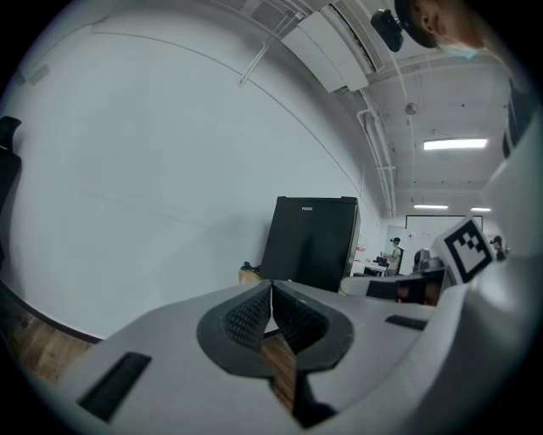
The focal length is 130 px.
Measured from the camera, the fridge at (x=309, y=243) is 541 mm away.
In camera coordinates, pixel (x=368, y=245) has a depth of 3067 mm.
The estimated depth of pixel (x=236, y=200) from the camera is 774 mm.
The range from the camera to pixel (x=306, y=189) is 1189 mm.
